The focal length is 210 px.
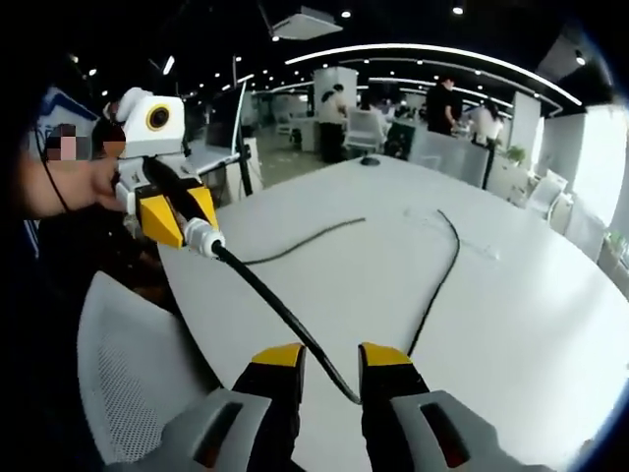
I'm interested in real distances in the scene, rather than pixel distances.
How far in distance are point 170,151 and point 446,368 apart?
44.9 centimetres

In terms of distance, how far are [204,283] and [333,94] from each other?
3690mm

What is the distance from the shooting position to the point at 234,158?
22.66 inches

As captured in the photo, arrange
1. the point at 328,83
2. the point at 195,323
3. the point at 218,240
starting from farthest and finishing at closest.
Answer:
the point at 328,83 > the point at 195,323 > the point at 218,240

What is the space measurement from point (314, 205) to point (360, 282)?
316 millimetres

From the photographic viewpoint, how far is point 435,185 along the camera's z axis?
79.0 cm

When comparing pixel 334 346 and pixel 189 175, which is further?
pixel 334 346

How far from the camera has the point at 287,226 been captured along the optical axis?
1.701ft

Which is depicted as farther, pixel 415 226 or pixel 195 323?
pixel 415 226

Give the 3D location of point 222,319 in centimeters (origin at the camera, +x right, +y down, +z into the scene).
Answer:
(-16.8, 12.4, 30.1)

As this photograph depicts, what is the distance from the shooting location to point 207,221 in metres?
0.125

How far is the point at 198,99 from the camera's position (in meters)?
3.360

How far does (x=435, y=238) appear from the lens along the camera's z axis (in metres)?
0.480

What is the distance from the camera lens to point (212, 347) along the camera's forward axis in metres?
0.257

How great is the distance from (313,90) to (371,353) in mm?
6197

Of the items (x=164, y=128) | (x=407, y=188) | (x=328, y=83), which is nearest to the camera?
(x=164, y=128)

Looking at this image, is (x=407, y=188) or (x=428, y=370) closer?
(x=428, y=370)

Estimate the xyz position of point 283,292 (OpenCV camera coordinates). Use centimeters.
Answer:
(-7.1, 8.4, 35.2)

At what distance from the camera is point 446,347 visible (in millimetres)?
255

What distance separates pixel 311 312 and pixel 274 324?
0.062 m

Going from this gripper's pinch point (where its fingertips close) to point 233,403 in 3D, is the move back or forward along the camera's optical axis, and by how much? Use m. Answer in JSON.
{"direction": "back", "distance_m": 0.075}

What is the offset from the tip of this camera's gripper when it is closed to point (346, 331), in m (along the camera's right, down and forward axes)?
(0.030, 0.070, 0.167)

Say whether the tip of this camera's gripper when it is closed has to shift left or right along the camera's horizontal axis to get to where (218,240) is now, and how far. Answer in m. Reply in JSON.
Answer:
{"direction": "left", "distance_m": 0.065}

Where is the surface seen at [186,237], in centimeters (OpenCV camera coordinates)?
(-8.5, -0.4, 10.8)

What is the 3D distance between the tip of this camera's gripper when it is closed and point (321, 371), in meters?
0.159

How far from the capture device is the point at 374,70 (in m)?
4.036

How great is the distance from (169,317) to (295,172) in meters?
3.084
